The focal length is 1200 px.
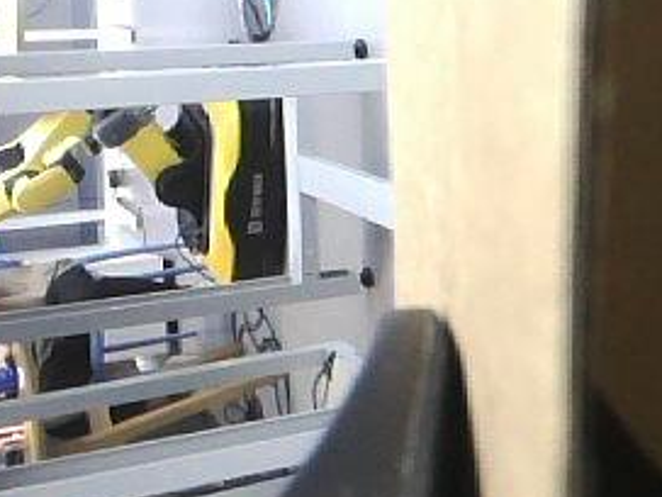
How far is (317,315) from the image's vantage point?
91.35 inches

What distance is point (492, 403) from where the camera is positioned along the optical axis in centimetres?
10.6

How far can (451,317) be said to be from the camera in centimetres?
11.3

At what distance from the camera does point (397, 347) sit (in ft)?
0.355

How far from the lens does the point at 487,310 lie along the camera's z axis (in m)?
0.107
